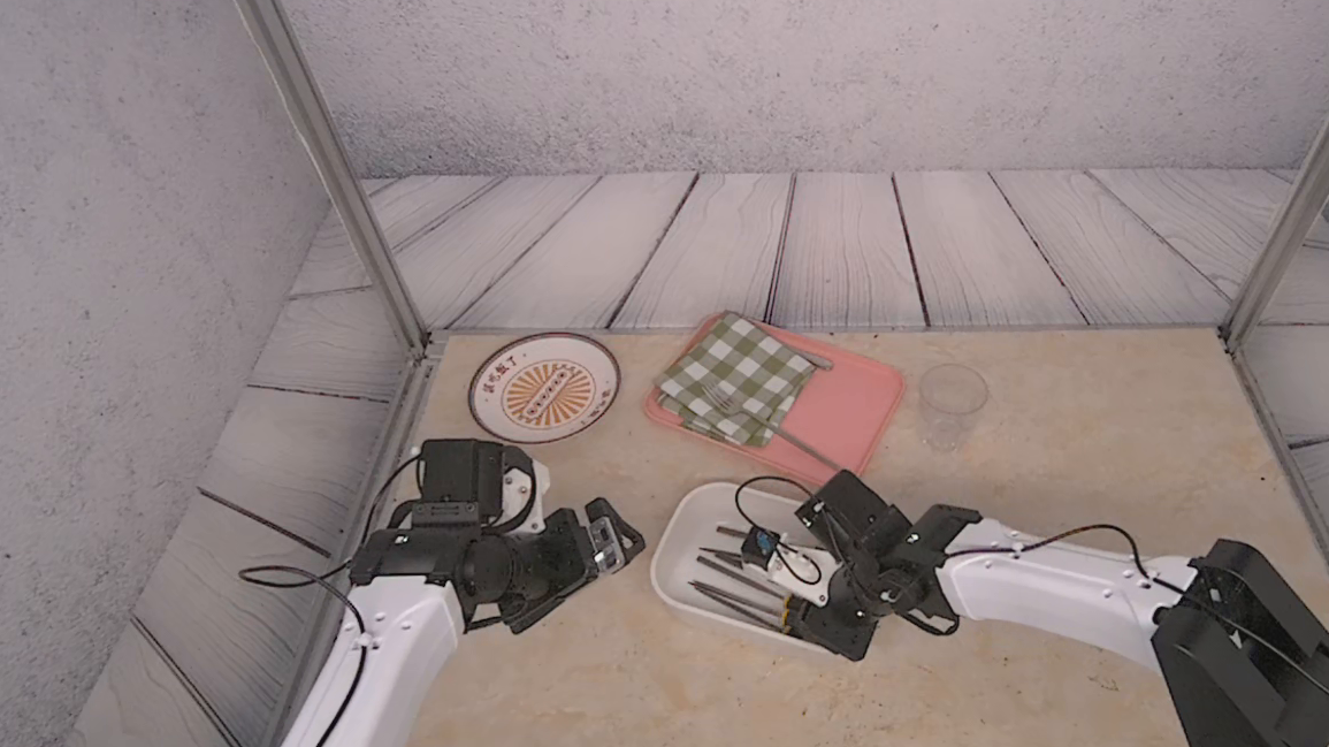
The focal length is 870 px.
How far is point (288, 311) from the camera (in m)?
0.965
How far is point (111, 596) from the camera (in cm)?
70.4
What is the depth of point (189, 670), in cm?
79.5
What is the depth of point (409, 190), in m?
1.093
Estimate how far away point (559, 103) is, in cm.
101.2
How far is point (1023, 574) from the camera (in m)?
0.588
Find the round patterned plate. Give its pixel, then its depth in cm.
(532, 387), 117.4 cm
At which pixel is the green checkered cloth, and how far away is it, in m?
(736, 380), 1.157 m
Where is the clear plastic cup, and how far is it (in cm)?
(948, 394), 111.8 cm
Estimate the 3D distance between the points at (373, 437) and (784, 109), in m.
0.695
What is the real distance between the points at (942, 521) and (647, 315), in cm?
69.1
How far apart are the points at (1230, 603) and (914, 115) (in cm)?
67.7
